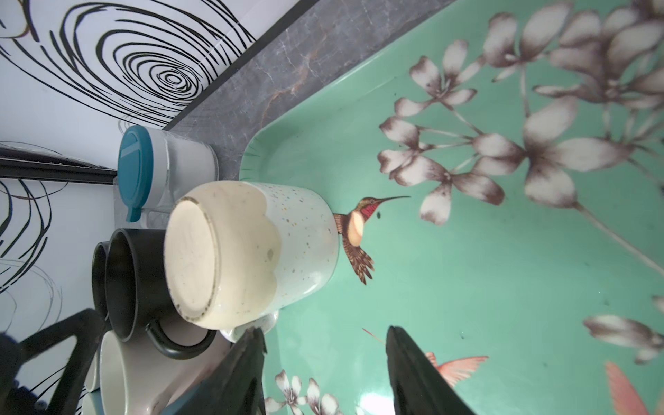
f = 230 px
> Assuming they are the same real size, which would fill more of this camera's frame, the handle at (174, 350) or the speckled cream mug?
The speckled cream mug
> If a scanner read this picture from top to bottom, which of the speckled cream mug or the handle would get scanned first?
The speckled cream mug
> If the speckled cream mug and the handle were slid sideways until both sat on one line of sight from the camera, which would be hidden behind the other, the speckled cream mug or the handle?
The handle
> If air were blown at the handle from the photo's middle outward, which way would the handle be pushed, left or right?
Left
